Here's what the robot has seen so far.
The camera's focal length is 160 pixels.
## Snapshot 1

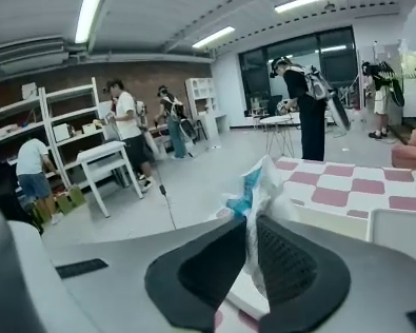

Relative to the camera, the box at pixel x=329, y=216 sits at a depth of 20 cm.
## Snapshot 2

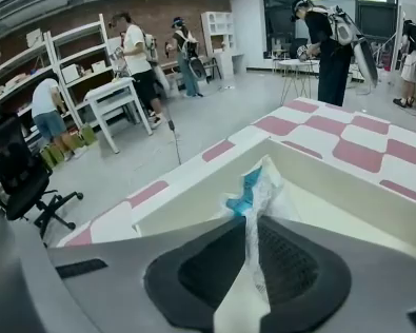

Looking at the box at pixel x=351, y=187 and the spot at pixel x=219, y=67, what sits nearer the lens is the box at pixel x=351, y=187.
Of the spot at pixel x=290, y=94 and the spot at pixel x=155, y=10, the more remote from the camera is the spot at pixel x=155, y=10.
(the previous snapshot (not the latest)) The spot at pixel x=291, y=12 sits 226 cm from the camera.
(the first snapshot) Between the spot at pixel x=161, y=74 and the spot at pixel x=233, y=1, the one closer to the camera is the spot at pixel x=233, y=1.
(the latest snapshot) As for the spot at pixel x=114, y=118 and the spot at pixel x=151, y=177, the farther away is the spot at pixel x=114, y=118.
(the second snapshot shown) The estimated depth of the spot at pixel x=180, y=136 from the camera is 207 cm.
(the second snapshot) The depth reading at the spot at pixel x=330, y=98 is 115 cm.
